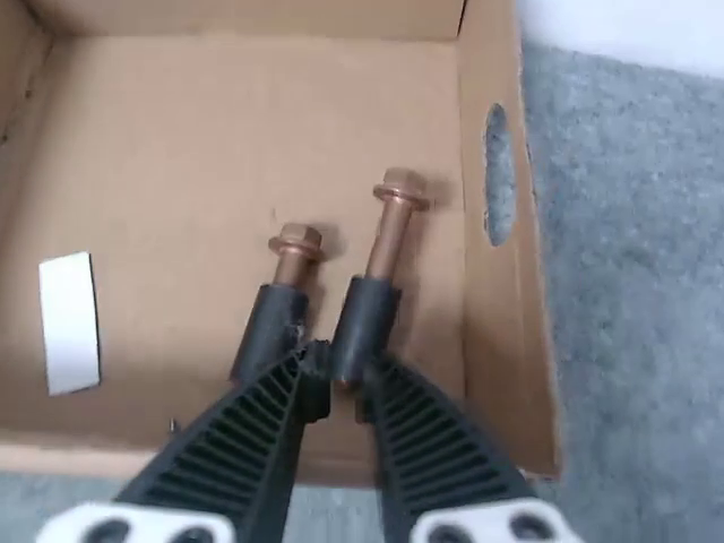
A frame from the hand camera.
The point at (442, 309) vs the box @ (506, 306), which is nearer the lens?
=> the box @ (506, 306)
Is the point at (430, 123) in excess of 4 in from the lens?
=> yep
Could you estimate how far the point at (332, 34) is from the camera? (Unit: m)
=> around 0.223 m
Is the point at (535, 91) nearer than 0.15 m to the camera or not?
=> nope
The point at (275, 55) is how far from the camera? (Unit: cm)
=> around 22.4 cm
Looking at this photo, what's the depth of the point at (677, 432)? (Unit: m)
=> around 0.173 m
